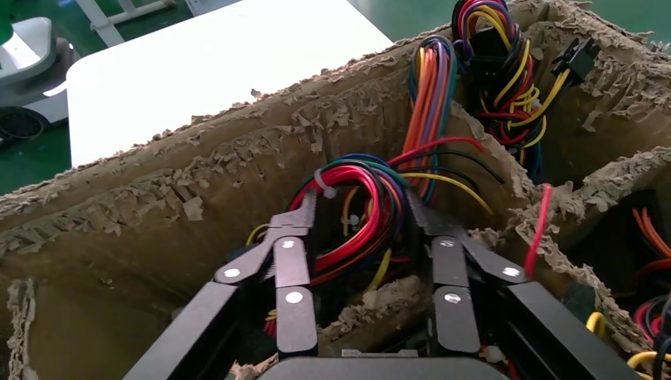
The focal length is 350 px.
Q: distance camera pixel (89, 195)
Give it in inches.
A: roughly 6.2 in
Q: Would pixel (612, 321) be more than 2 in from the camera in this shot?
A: yep
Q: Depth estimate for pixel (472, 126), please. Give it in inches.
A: roughly 6.4 in
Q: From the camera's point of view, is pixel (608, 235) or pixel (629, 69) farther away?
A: pixel (608, 235)
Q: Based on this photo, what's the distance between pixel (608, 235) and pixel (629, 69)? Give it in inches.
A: roughly 3.3 in
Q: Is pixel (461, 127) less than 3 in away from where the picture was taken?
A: nope
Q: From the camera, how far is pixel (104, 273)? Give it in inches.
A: roughly 7.2 in
